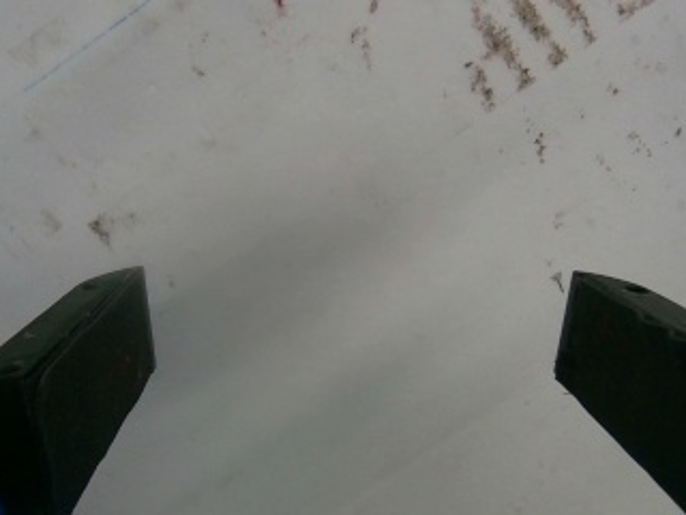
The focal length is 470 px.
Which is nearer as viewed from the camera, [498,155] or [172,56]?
[172,56]

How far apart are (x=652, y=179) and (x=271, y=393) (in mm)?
155

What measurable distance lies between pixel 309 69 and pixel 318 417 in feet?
0.390

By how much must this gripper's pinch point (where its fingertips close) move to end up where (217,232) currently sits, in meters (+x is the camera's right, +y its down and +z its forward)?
(-0.041, -0.016, 0.033)

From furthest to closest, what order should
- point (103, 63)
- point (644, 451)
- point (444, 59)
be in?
point (444, 59) → point (103, 63) → point (644, 451)

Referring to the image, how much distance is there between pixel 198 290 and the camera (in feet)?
0.493

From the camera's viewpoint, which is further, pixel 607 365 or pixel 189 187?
pixel 189 187

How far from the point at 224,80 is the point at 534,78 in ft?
0.320

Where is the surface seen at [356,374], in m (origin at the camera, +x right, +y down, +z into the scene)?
(0.005, 0.042, 0.170)

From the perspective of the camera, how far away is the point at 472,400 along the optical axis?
182mm

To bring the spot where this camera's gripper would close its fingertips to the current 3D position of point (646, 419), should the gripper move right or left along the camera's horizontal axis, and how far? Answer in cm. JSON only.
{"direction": "right", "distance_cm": 4.6}

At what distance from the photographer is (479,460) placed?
188 mm

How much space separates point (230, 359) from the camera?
0.521 ft

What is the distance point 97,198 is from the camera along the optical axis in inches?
5.31

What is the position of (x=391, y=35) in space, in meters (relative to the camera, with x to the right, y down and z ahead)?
(0.014, -0.066, 0.139)

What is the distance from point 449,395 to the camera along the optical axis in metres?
0.179

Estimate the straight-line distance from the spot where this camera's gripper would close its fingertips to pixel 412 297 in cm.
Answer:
5.9

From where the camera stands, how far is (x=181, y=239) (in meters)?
0.145

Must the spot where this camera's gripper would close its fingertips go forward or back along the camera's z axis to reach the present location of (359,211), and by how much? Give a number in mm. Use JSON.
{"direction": "forward", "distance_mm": 41}

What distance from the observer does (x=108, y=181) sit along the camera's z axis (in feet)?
0.439

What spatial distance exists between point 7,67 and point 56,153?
0.081 ft

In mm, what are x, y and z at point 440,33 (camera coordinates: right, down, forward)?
(29, -67, 142)

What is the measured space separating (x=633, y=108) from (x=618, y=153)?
0.015 metres

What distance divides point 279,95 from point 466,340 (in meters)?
0.108

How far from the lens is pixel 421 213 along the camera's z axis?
6.27 inches

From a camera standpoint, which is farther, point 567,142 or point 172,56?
point 567,142

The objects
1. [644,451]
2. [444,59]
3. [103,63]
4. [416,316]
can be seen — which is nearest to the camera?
[644,451]
